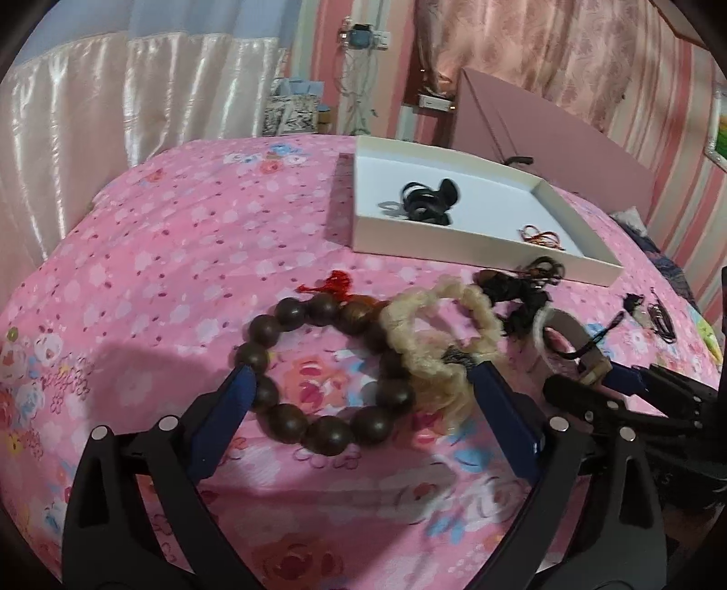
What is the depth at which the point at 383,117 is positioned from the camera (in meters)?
1.143

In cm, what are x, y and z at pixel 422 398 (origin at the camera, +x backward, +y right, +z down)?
(-13.1, 2.9, 5.4)

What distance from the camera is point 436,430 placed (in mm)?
125

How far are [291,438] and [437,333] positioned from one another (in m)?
0.107

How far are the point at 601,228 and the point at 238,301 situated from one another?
1.839 feet

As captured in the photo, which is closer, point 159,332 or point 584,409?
point 584,409

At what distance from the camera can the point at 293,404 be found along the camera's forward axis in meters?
0.127

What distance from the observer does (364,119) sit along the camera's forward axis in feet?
3.744

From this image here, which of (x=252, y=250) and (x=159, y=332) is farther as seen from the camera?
(x=252, y=250)

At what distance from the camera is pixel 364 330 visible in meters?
0.162

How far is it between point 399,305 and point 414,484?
9.1 cm

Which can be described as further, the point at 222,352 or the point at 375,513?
the point at 222,352

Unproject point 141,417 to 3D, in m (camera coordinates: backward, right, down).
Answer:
(-0.100, -0.114, 0.066)

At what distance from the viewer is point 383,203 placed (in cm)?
28.5

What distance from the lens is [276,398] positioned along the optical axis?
0.398ft

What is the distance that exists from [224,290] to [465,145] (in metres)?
1.291

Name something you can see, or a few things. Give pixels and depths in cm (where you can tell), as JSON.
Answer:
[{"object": "cream scrunchie", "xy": [436, 331], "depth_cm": 17.3}, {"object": "dark wooden bead bracelet", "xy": [318, 372]}, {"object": "pink headboard", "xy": [545, 123], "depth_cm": 104.7}]

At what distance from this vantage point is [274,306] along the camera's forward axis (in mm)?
169
